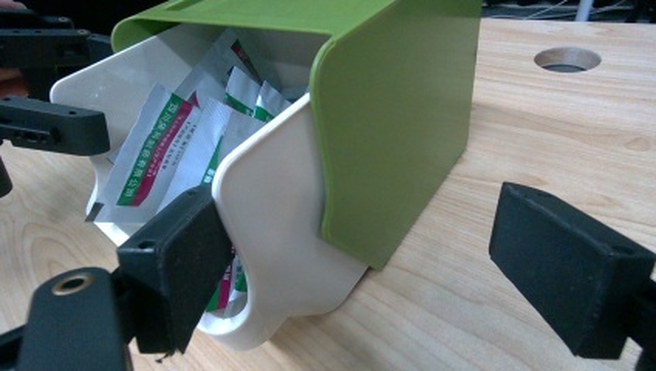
Input: Distance from camera: which is greater, the spot at pixel [563, 153] or the sleeve at [403, 116]? Reply in plain English.
Output: When the spot at pixel [563, 153] and the sleeve at [403, 116] are compared by camera distance, the farther is the spot at pixel [563, 153].
Input: For this image, determine the depth of the spot at pixel [22, 17]. Reply in plain English.
Output: The spot at pixel [22, 17] has a depth from the camera of 20.7 centimeters.
Input: Give the depth of the spot at pixel [638, 282] relative to the camera. Reply in plain English.
Output: Measured from the camera, the spot at pixel [638, 282] is 6.2 centimeters away.
